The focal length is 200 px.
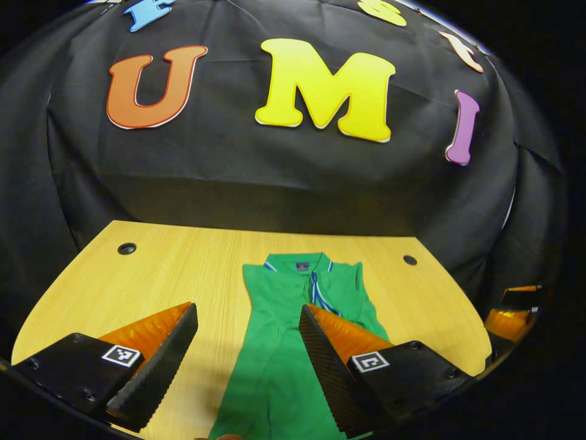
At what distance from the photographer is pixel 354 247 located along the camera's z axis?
1.792 feet

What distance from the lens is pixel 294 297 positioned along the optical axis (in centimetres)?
35.6

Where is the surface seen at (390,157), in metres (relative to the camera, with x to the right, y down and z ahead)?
(0.261, -0.181, 0.440)

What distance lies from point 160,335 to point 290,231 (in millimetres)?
473

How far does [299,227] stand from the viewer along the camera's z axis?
0.53m

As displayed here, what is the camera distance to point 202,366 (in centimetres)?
18.4

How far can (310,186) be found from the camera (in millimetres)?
457

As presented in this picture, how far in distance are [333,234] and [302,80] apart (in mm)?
467

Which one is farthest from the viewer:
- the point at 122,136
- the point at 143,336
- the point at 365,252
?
the point at 365,252

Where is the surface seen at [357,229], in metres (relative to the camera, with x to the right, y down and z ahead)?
(0.197, 0.032, 0.571)

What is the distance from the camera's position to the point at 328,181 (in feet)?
1.50

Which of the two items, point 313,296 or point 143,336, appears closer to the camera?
point 143,336

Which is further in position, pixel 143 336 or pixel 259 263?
pixel 259 263

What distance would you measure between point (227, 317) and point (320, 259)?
10.60 inches

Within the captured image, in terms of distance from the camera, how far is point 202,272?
1.227ft

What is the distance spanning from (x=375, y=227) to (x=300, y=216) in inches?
10.06

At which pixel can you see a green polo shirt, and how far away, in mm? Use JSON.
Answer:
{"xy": [292, 342], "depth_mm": 254}

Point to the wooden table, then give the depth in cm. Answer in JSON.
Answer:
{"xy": [165, 275], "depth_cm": 33.9}

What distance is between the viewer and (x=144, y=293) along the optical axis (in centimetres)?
27.5
